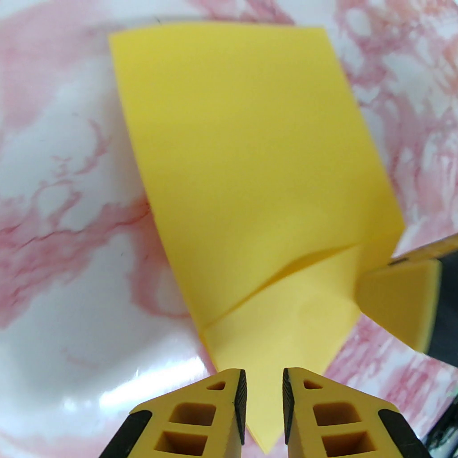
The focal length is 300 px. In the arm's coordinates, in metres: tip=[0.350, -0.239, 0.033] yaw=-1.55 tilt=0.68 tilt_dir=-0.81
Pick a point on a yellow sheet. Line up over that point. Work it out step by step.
Yellow sheet: pixel (262, 171)
Spot straight below the gripper: (213, 344)
Error right in the picture ~ 0.021 m
Error up in the picture ~ 0.069 m
Picture right, in the arm's axes = (cos(yaw), sin(yaw)) = (cos(-1.55), sin(-1.55)) = (0.021, -1.000)
Picture up, in the arm's axes = (-sin(yaw), cos(yaw)) = (1.000, 0.021)
Move = error right * picture right + error up * picture up = 0.021 * (0.021, -1.000) + 0.069 * (1.000, 0.021) = (0.069, -0.020) m
New position = tip + move = (0.350, -0.239) + (0.069, -0.020) = (0.419, -0.259) m
Distance to move = sqrt(0.069**2 + (-0.020)**2) = 0.072 m
Lined up before moving (within 0.02 m)? 0.072 >= 0.02, so no
